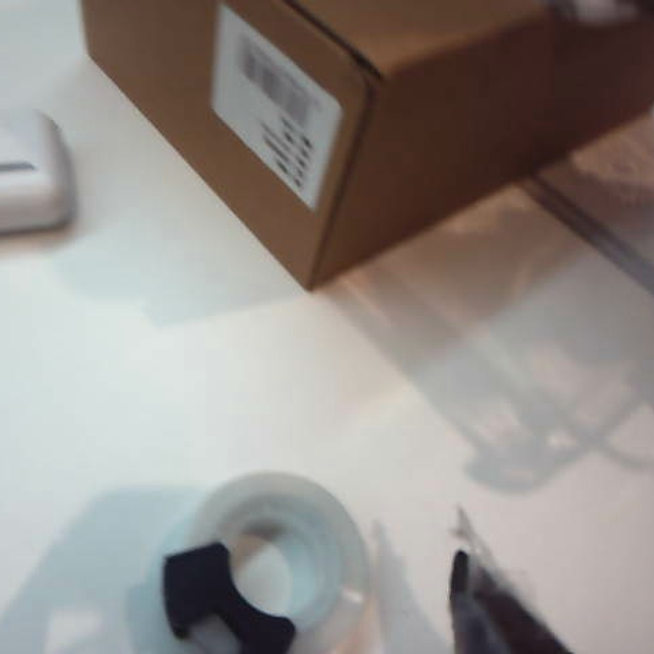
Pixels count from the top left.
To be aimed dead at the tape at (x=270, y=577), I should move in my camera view down.
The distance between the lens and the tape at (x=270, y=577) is 16.7 cm.
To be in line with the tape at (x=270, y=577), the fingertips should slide 1.1 cm right.
